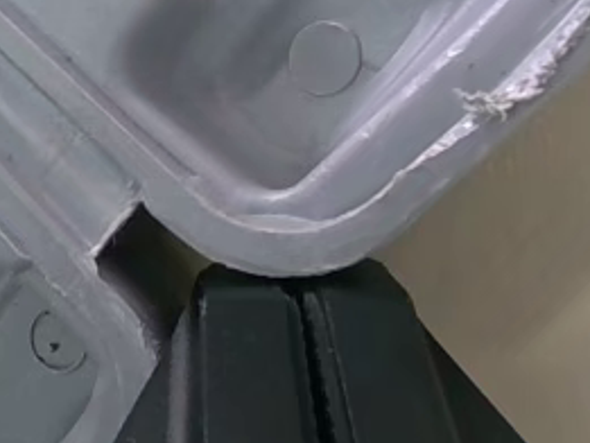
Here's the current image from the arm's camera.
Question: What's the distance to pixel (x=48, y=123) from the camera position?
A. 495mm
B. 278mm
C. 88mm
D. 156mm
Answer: C. 88mm

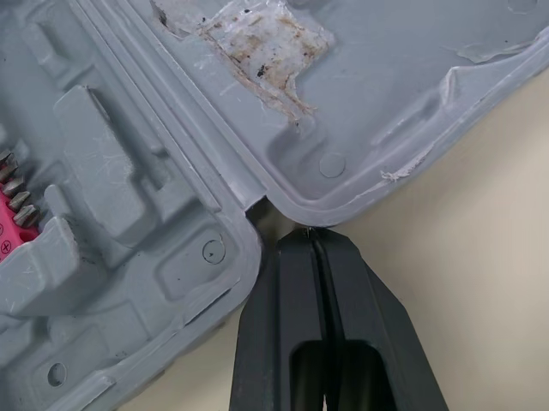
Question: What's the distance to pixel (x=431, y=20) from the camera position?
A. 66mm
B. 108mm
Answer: B. 108mm

